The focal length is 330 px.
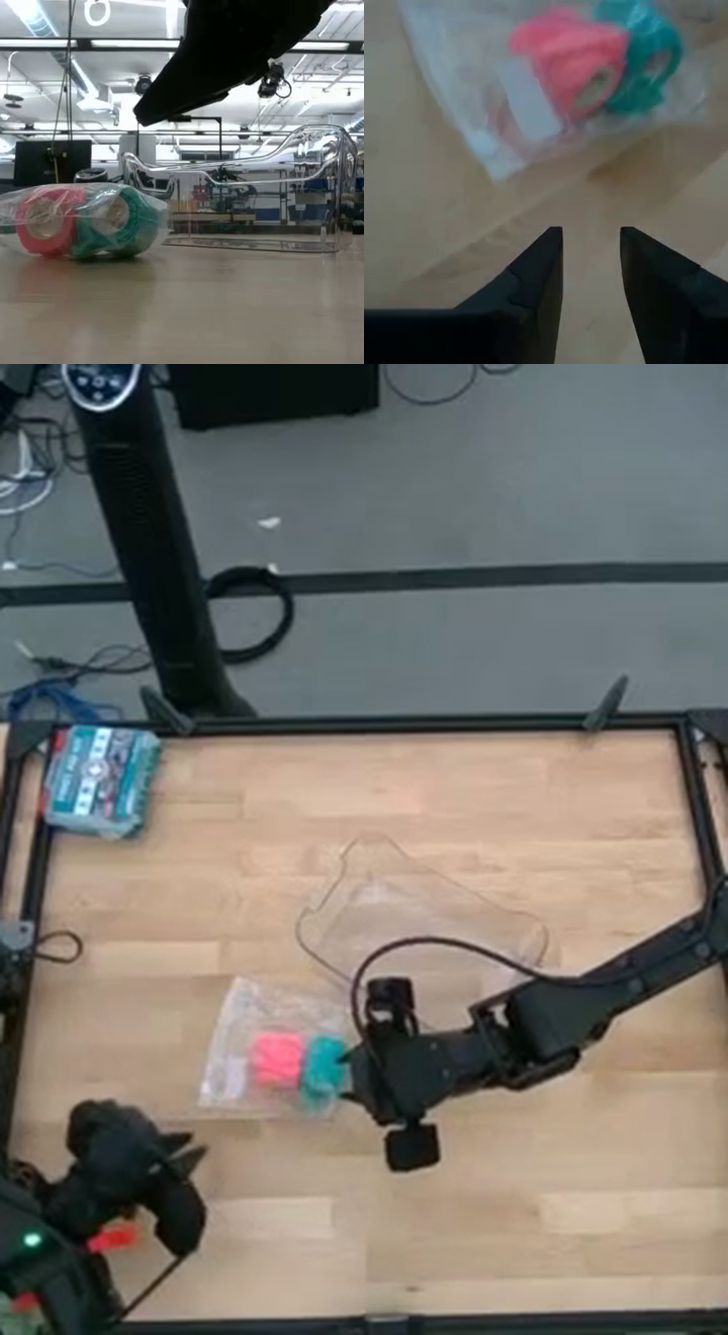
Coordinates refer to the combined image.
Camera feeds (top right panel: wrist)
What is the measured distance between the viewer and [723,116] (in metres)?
0.26

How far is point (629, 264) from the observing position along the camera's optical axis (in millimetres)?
90

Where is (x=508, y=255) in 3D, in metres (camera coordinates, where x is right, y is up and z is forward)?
(-0.018, -0.037, 0.164)

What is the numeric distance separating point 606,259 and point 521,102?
0.306 ft

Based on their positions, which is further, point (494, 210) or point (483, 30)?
point (483, 30)

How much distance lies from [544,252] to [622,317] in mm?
103

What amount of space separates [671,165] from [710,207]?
3.7 centimetres

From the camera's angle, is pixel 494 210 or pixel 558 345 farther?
pixel 494 210

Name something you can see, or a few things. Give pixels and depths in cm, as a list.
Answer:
- bag (537, 101): 16.5 cm

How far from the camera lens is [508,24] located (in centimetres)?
23.9

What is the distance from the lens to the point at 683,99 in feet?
0.83

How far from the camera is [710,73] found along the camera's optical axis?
279 mm

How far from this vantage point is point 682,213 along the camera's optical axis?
7.96 inches

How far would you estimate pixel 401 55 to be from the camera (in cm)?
20.3

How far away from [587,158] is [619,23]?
8.0cm

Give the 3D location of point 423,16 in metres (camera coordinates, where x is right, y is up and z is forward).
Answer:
(-0.082, 0.110, 0.222)

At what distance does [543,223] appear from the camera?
176 millimetres

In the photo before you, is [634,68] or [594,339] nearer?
[594,339]
